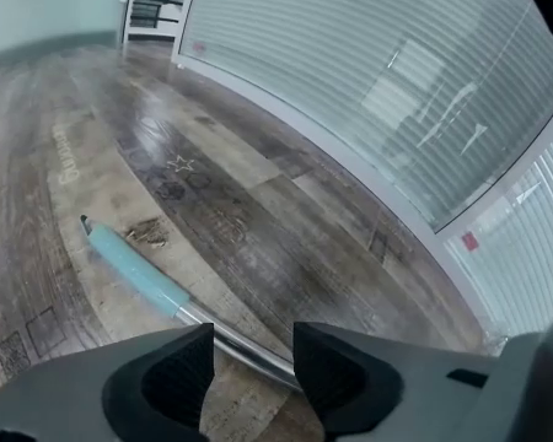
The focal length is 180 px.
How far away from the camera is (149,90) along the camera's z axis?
33.2 cm

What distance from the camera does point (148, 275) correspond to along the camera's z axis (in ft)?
0.38

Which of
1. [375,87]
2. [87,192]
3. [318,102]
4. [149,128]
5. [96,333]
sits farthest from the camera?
[318,102]

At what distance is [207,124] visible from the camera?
12.46 inches

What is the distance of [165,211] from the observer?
0.17 metres

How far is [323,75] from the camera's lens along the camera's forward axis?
0.42 metres

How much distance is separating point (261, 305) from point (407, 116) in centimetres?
50.6

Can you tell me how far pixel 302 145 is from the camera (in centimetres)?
44.1

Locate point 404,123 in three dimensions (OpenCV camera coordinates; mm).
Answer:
(308, -235, 378)

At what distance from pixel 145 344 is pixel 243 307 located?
0.10 meters

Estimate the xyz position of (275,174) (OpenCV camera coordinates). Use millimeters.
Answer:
(0, -75, 298)

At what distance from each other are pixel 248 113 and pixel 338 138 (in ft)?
0.79

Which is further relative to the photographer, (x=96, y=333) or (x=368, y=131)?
(x=368, y=131)

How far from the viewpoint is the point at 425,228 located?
0.41 m

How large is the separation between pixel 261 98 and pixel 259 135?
0.24 metres

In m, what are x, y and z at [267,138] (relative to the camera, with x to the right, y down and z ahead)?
(-0.017, -0.177, 0.380)

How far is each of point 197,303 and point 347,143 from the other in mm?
498

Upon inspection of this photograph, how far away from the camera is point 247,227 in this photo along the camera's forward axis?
8.04 inches

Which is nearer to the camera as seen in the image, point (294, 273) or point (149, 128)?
point (294, 273)

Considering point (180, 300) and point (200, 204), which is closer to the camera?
point (180, 300)

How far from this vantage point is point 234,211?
21.0cm

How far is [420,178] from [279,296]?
470mm

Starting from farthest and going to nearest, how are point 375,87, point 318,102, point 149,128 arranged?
point 318,102, point 375,87, point 149,128
